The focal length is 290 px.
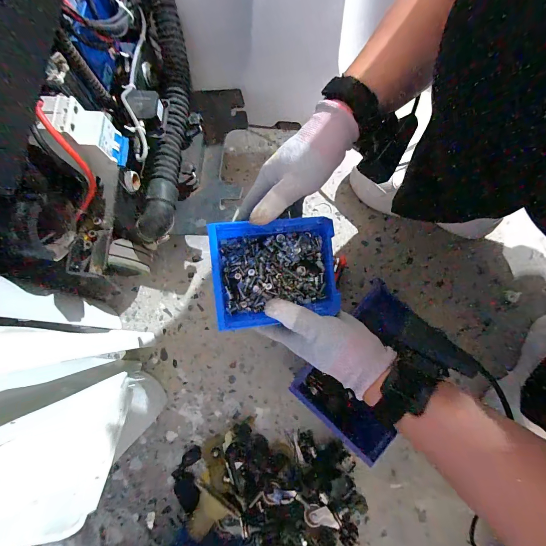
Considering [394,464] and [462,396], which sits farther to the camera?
[394,464]

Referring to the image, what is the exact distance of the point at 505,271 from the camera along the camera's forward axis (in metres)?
0.532

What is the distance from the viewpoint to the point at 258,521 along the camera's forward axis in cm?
42.5

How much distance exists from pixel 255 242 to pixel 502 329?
0.466 metres

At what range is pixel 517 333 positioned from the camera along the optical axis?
19.79 inches

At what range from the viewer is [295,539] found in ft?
1.380

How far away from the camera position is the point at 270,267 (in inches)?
12.86

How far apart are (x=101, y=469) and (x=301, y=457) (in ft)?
1.160

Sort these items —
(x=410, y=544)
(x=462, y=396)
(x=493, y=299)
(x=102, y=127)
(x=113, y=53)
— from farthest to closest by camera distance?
(x=493, y=299) > (x=410, y=544) > (x=113, y=53) > (x=102, y=127) > (x=462, y=396)

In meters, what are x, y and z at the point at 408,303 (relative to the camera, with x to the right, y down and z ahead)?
(0.235, 0.052, 0.511)

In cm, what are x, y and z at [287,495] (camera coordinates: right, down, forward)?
(2.2, 32.8, 43.6)

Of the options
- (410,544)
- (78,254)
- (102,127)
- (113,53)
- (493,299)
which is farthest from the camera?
(493,299)

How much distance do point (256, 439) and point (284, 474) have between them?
0.064m

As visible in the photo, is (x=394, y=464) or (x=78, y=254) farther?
(x=394, y=464)

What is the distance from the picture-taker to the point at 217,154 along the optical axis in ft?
1.562

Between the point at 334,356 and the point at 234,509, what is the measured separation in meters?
0.329

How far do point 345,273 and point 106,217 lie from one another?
0.377 m

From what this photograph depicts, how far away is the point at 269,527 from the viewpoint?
0.422 m

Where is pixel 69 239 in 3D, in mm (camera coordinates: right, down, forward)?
(-231, -38, 335)

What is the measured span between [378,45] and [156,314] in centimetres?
47.9

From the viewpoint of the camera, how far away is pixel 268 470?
450 millimetres

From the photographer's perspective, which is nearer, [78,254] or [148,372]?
[78,254]

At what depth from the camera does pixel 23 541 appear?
127mm
